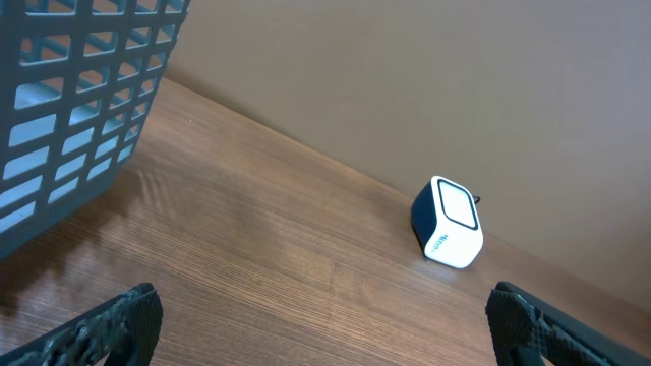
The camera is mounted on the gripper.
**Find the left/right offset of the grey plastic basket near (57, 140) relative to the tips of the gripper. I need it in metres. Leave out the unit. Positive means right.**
-0.157

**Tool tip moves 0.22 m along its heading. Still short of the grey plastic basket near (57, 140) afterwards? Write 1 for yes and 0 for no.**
0

